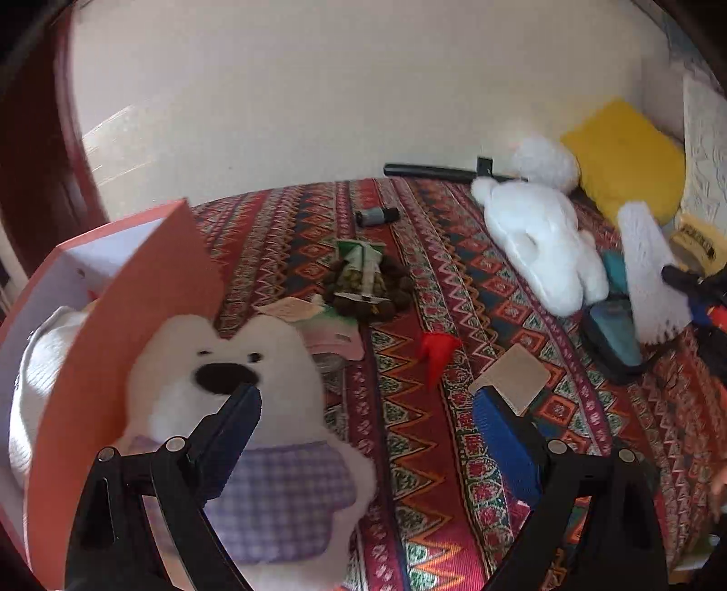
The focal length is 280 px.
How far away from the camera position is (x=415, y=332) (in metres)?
0.256

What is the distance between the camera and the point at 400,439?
185 mm

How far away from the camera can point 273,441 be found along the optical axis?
0.388 feet

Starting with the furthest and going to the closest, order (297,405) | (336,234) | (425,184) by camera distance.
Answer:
(425,184)
(336,234)
(297,405)

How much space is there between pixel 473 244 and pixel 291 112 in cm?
45.1

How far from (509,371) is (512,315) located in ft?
0.239

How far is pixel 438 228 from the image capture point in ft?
1.243

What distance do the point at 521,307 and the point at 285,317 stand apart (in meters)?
0.244

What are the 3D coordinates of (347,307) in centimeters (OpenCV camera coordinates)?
(-1.4, 0.1, 26.2)

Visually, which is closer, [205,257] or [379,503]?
[379,503]

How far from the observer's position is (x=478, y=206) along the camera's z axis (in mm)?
435

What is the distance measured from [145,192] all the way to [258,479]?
0.763 m

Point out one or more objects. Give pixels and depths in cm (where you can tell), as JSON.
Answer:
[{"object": "black rod", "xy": [432, 172], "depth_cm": 50.9}, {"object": "round white pompom", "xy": [545, 159], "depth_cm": 47.2}, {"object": "yellow cushion", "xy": [623, 155]}, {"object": "tan card", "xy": [514, 378], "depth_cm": 21.5}, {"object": "pale wall", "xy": [318, 91], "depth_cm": 44.2}, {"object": "white knitted hat", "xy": [41, 364]}]

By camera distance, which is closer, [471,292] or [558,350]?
[558,350]

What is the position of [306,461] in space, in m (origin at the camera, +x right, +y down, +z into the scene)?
(-0.028, 0.076, 0.120)

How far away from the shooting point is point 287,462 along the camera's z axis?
0.375ft

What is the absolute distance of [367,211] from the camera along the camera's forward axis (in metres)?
0.371

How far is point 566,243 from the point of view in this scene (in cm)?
25.3
